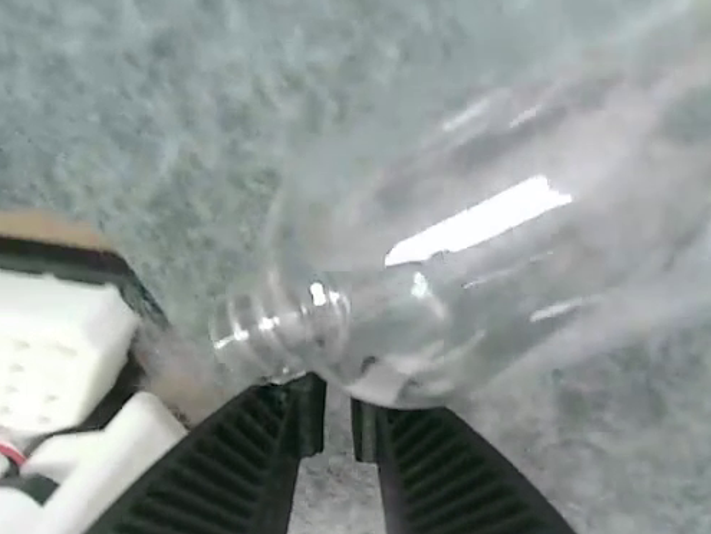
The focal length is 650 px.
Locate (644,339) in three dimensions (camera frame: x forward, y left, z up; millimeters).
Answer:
(118, -53, -13)

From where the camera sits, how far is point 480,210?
0.113 metres

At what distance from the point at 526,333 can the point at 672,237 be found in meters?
0.031

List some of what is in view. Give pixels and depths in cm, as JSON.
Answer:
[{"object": "capless bottle", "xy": [519, 243], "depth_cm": 11.4}]

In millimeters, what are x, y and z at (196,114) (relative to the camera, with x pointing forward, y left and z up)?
(117, 28, 27)

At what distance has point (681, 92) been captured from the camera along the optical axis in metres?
0.095

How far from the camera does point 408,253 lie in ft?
0.395

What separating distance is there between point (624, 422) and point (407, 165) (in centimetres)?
6.9

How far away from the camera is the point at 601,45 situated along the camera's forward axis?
94 millimetres

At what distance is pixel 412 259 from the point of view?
120mm

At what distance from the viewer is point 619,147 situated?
10.1 cm

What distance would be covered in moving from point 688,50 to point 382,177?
51 mm

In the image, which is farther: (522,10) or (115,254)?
(115,254)

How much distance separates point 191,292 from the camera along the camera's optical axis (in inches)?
5.57

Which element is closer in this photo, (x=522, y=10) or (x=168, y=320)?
(x=522, y=10)

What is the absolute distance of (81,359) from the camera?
0.140 m

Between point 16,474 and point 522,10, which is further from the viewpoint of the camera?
point 16,474
